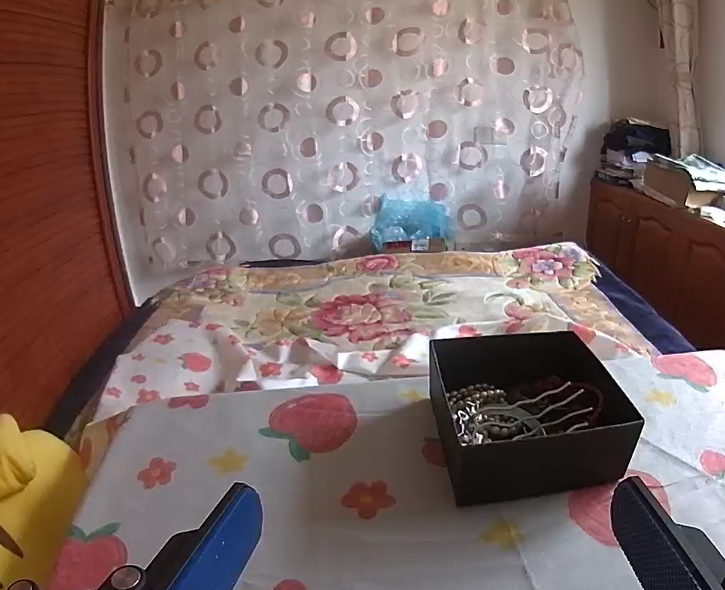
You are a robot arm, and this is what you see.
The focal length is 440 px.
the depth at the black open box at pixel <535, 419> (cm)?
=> It's roughly 28.9 centimeters from the lens.
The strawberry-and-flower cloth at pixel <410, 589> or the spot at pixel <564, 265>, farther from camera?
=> That would be the spot at pixel <564, 265>.
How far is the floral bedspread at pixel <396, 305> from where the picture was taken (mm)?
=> Maybe 1209 millimeters.
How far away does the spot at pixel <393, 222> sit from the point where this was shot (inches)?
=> 83.7 inches.
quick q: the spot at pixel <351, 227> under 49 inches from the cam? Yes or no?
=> No.
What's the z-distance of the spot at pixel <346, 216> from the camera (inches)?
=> I'd estimate 84.3 inches.
